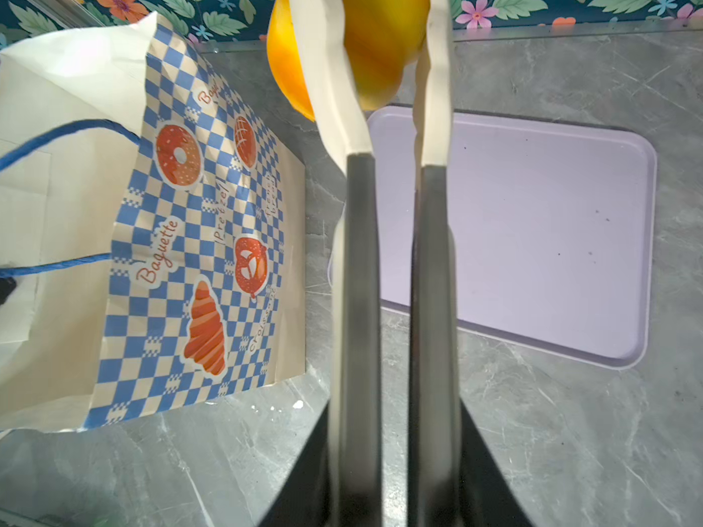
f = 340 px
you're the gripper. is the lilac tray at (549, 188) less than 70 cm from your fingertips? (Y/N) Y
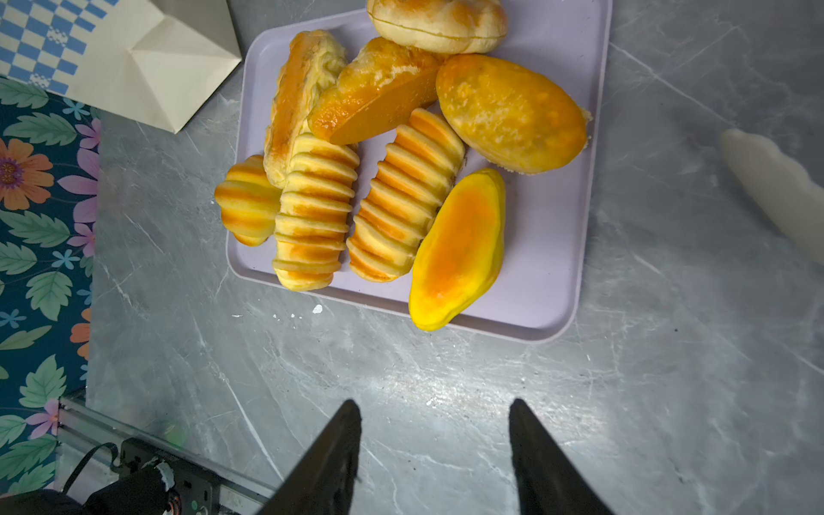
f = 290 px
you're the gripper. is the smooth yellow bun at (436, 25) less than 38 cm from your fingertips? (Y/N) Y
